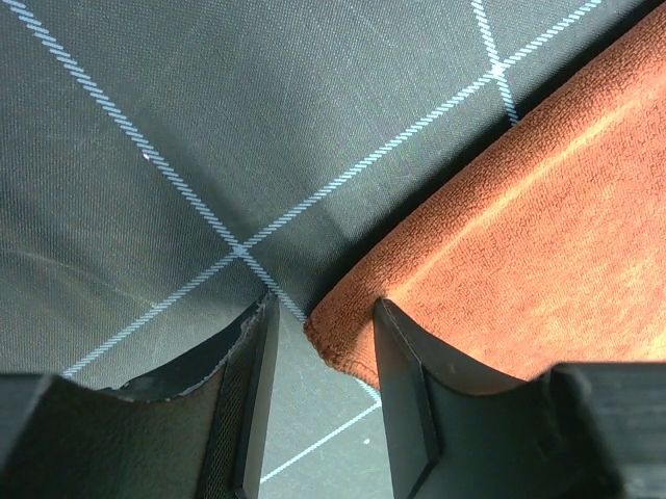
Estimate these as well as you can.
Looking at this frame, how far are the fingertips from the rust-brown towel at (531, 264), in inches?
3.5
